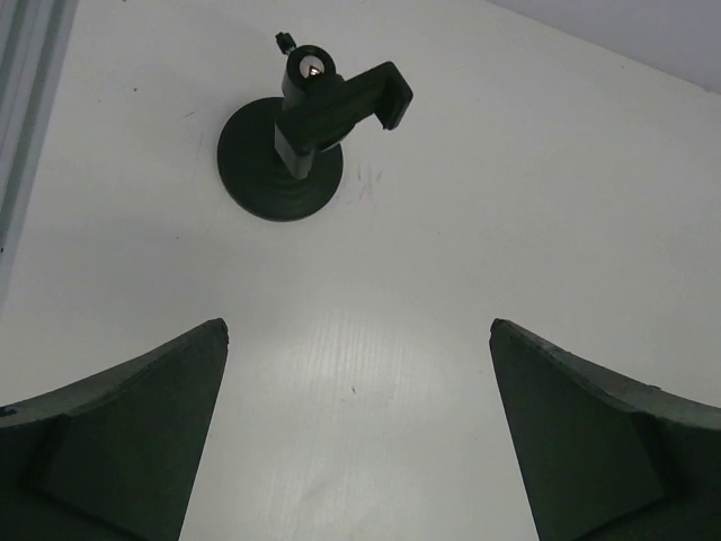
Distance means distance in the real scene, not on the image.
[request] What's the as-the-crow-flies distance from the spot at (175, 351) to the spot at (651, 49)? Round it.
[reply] 25 in
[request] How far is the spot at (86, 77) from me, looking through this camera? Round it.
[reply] 14 in
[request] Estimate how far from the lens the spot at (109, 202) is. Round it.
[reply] 14 in
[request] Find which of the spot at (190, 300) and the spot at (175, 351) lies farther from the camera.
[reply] The spot at (190, 300)
